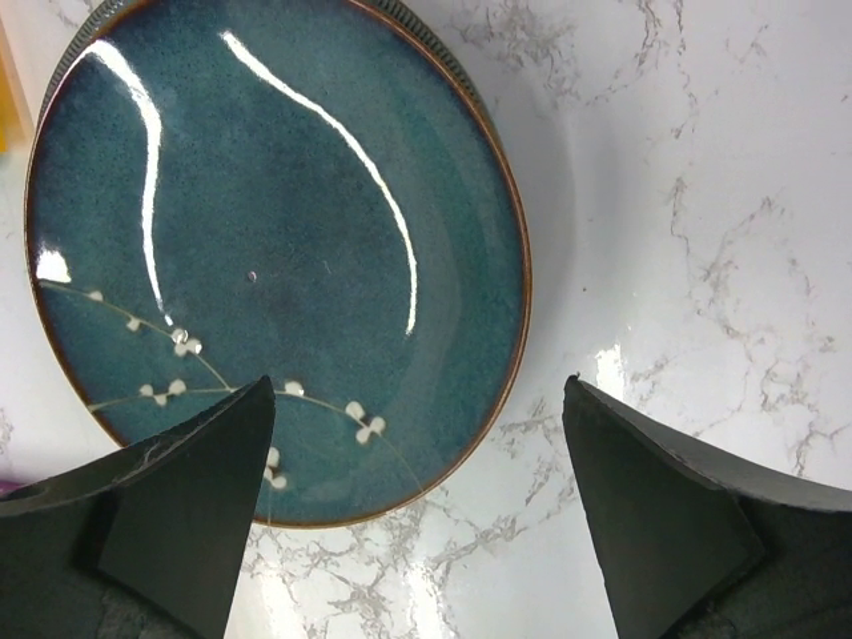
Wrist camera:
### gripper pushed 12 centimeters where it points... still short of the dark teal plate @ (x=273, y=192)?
no

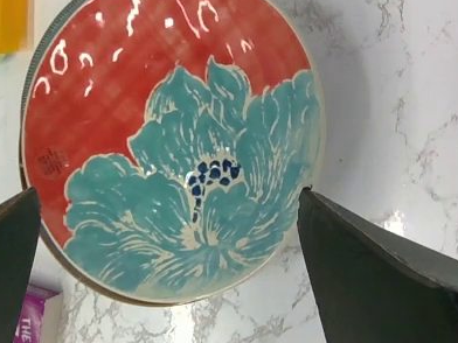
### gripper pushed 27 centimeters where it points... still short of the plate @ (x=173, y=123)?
no

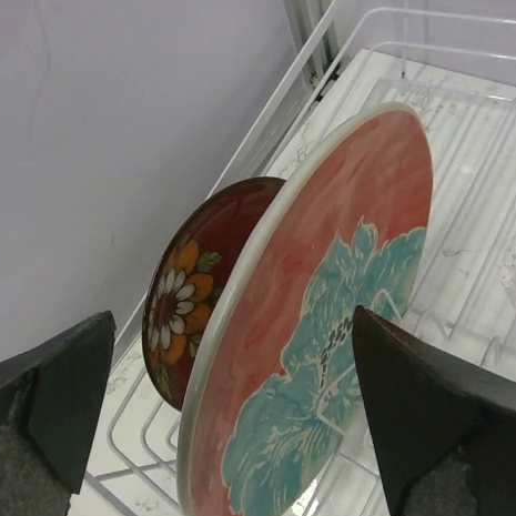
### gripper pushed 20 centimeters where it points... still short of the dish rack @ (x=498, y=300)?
no

